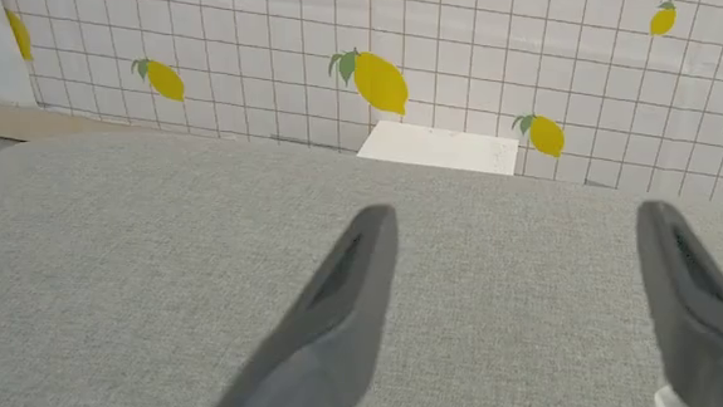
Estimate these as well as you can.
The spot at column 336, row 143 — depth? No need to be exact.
1027 mm
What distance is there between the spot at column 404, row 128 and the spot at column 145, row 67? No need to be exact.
421 mm
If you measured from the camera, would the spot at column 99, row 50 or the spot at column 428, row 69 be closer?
The spot at column 428, row 69
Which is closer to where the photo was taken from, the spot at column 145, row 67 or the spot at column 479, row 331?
The spot at column 479, row 331
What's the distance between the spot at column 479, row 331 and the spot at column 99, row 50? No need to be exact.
948 mm
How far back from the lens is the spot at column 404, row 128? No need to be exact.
967 mm
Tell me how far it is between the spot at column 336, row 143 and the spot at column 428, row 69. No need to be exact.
204 mm
